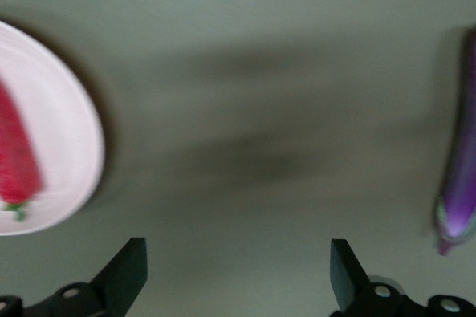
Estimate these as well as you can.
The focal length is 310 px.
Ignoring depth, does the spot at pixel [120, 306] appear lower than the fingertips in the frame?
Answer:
Yes.
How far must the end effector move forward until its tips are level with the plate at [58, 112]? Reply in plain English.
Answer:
The along-axis distance from the fingertips to the plate at [58, 112] works out to 11.2 centimeters.
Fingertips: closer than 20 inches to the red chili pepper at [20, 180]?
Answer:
Yes
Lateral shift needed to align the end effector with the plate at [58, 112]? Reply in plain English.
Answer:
The left/right displacement of the plate at [58, 112] relative to the tool tip is 16.6 centimeters to the left.
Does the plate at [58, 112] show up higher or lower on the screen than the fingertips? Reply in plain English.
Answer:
The plate at [58, 112] is higher in the picture.
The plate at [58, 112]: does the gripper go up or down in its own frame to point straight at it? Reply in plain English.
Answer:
For pointing at the plate at [58, 112], the required vertical shift in the tool frame is up.
